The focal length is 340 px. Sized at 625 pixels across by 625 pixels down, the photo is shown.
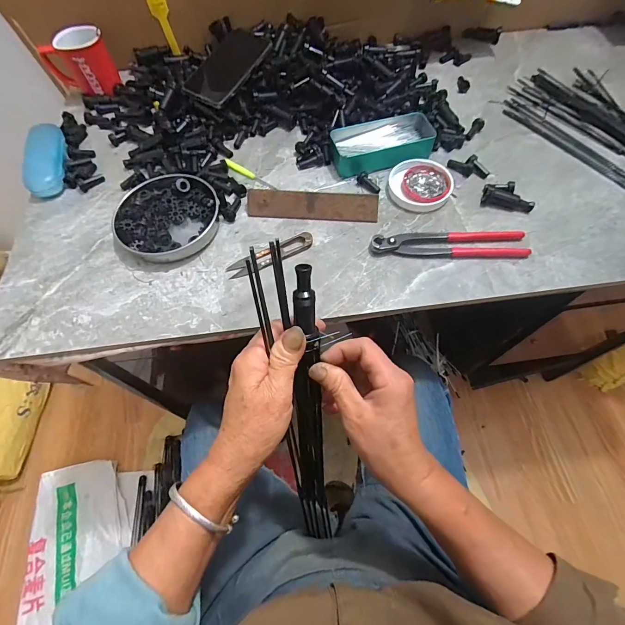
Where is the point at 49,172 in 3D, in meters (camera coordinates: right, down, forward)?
(-0.403, -0.214, 0.521)

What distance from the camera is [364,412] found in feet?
0.875

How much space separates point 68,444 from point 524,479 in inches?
57.99

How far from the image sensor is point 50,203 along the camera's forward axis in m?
0.518

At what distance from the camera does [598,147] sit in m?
0.548

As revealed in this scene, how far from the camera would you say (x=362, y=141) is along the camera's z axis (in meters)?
0.538

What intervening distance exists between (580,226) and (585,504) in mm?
1007

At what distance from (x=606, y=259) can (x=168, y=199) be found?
598 mm

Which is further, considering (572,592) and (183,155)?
(183,155)

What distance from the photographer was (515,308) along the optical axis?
0.739 m

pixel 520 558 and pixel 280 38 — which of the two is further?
pixel 280 38

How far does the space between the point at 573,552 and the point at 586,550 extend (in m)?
0.037

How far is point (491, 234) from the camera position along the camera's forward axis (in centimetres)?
44.7

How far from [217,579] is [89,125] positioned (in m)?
0.750

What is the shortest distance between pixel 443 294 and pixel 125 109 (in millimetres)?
654

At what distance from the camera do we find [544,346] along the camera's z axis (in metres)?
1.493

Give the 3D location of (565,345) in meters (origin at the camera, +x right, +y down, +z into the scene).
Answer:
(1.065, 0.139, 1.434)

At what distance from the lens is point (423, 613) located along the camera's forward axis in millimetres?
244

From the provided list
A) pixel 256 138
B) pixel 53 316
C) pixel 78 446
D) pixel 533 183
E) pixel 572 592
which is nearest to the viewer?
pixel 572 592

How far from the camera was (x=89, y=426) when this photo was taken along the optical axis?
1135 millimetres

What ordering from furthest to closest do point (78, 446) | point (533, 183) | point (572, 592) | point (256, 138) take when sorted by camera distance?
1. point (78, 446)
2. point (256, 138)
3. point (533, 183)
4. point (572, 592)

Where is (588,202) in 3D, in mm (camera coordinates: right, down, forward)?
(410, -164, 505)

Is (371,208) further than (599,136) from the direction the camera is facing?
No
